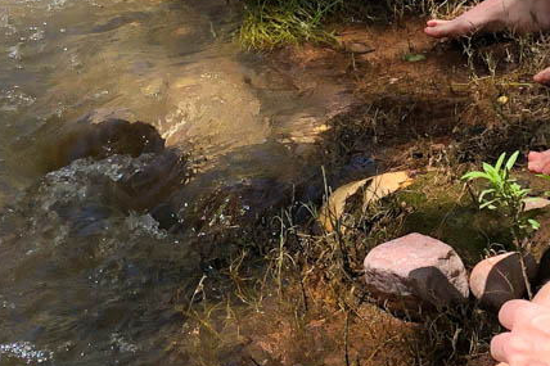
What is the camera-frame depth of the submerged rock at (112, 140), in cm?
341.0
